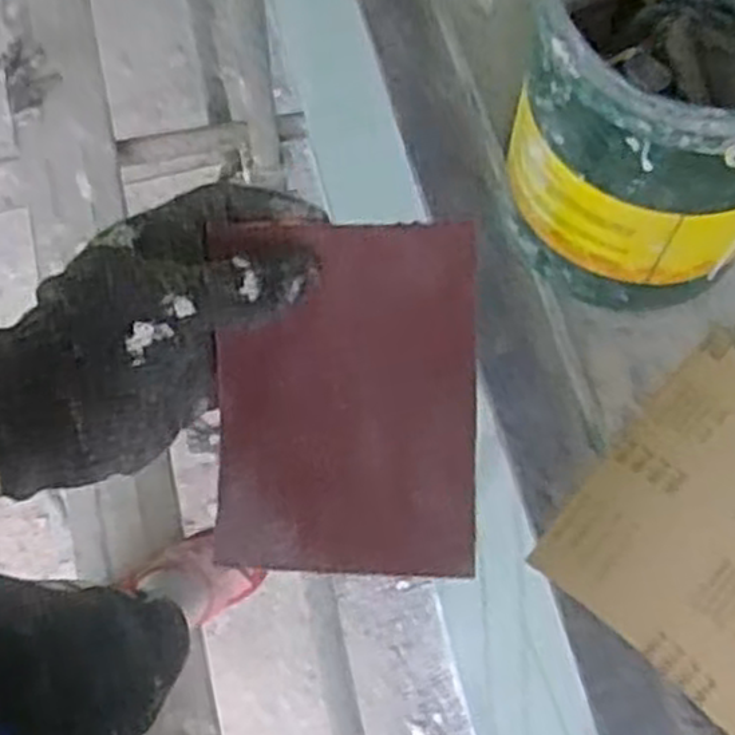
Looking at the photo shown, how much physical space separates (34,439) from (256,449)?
88 mm

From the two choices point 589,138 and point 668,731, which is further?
point 668,731

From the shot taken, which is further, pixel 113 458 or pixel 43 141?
pixel 43 141

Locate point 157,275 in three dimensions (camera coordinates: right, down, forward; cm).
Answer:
(-7.9, -3.5, 37.4)

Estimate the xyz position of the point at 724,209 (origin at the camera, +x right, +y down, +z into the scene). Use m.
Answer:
(0.191, -0.084, 0.525)

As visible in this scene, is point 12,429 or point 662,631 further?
point 662,631

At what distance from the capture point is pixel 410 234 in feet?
1.305

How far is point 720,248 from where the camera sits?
577 millimetres

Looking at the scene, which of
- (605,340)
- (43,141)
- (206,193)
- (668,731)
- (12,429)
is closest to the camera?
(12,429)

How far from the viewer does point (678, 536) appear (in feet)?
1.871

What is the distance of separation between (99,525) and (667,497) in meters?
0.984

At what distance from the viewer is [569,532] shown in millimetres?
579

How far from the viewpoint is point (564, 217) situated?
0.582 metres

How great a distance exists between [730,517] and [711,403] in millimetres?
73

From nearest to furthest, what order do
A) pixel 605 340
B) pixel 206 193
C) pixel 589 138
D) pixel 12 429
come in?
pixel 12 429
pixel 206 193
pixel 589 138
pixel 605 340

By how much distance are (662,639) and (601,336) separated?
0.189m

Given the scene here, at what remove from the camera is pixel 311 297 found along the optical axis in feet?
1.337

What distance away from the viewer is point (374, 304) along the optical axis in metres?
0.403

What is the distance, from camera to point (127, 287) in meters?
0.368

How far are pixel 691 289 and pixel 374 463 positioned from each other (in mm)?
334

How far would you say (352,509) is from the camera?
1.308 feet

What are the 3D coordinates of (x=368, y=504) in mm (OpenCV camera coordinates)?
(1, 54, 397)
